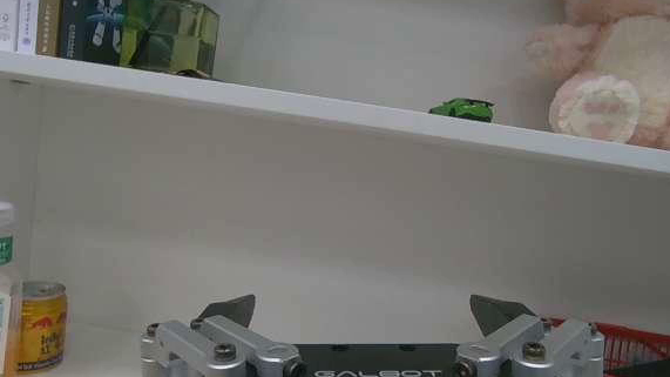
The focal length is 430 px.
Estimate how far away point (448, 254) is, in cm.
56.0
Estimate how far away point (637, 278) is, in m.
0.559
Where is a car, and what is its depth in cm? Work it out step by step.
Location: (461, 109)
Edge pixels: (439, 104), (493, 112)
Size in pixels = √((493 - 439)² + (112 - 104)²) = 55 px
Physical size ≈ 5.1 cm
Depth = focal length · physical size / size in pixels = 430 · 5.1 / 55 = 39.9 cm
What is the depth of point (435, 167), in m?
0.550
